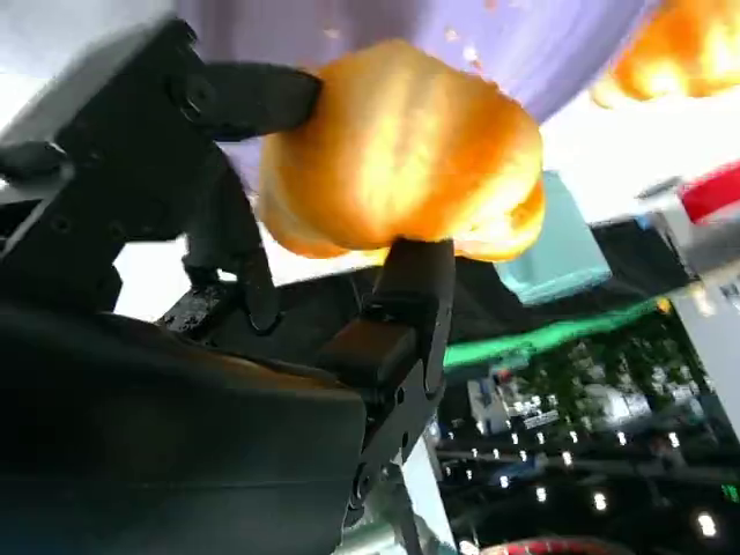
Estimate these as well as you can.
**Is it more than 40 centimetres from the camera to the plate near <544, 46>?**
no

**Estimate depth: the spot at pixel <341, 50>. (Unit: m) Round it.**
0.18 metres

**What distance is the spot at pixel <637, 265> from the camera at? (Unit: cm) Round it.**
80 centimetres

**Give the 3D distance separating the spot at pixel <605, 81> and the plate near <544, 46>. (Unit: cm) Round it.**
6 centimetres

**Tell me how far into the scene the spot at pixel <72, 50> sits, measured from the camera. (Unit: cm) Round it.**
15 centimetres

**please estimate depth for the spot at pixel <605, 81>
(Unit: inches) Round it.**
10 inches

